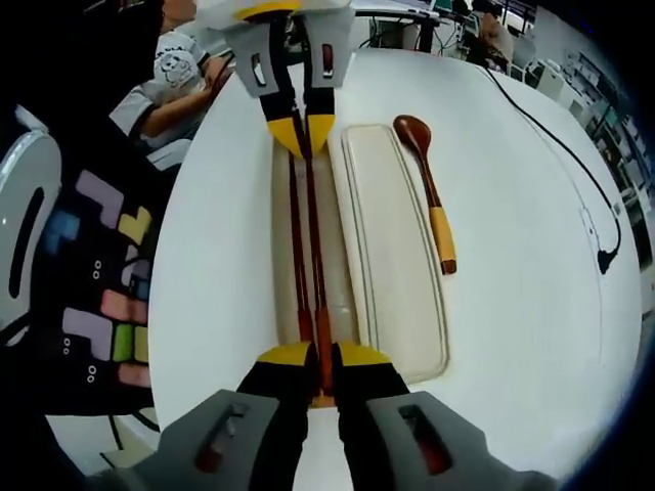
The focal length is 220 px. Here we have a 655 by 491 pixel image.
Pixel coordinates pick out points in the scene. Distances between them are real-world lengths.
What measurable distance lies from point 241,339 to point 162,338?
92 millimetres

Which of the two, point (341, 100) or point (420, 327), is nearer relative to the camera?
point (420, 327)

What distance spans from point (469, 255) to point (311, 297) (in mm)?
129

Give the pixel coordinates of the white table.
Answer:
[533,307]

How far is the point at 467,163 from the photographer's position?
17.9cm

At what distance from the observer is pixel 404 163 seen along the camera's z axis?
18.4cm

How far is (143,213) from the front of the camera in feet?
0.591

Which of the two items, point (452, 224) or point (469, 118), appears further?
point (469, 118)

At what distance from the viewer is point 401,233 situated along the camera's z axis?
6.26 inches

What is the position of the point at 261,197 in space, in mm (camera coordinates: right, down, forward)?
(-58, -42, 186)

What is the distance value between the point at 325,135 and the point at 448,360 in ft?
0.646

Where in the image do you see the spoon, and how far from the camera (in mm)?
(427, 189), 170 mm

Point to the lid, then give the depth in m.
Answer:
[394, 257], 0.153 m

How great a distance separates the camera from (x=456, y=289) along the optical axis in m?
0.138

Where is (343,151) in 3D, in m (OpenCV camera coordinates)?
(0.018, -0.091, 0.196)

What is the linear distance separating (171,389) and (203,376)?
50 millimetres

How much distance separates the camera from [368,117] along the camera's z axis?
0.215 meters

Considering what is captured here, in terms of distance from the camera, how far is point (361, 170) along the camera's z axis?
18.5cm

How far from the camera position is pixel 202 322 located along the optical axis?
14.9 centimetres

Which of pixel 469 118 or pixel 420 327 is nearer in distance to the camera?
pixel 420 327
